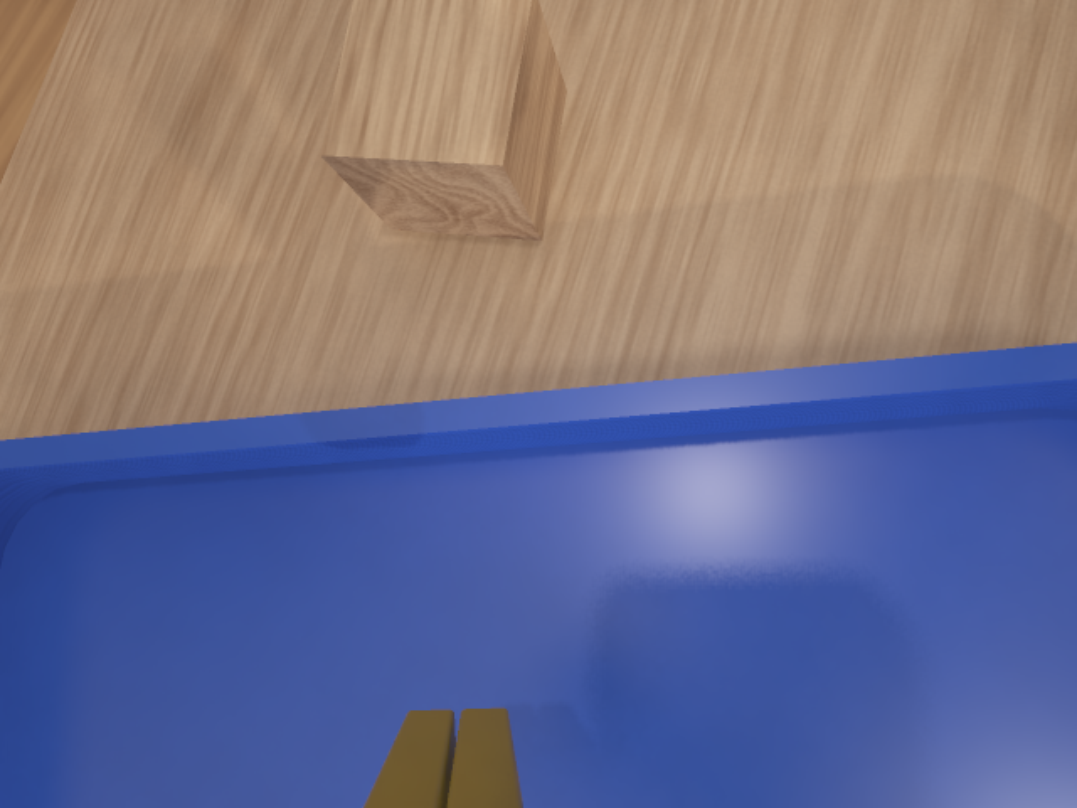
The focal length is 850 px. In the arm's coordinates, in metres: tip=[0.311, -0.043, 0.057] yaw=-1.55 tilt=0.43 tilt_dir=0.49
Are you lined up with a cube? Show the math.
Cube: pixel (448, 115)
Going straight down, the gripper lands at: (543, 700)
Error right in the picture ≈ -0.008 m
Error up in the picture ≈ 0.097 m
Picture right, in the arm's axes = (cos(yaw), sin(yaw)) = (cos(-1.55), sin(-1.55)) = (0.021, -1.000)
Picture up, in the arm's axes = (-sin(yaw), cos(yaw)) = (1.000, 0.021)
Move = error right * picture right + error up * picture up = -0.008 * (0.021, -1.000) + 0.097 * (1.000, 0.021) = (0.097, 0.010) m
New position = tip + move = (0.311, -0.043) + (0.097, 0.010) = (0.408, -0.033) m
Length of the move = sqrt(0.097^2 + 0.010^2) = 0.098 m
Lined up (within 0.02 m)? 0.098 >= 0.02, so no
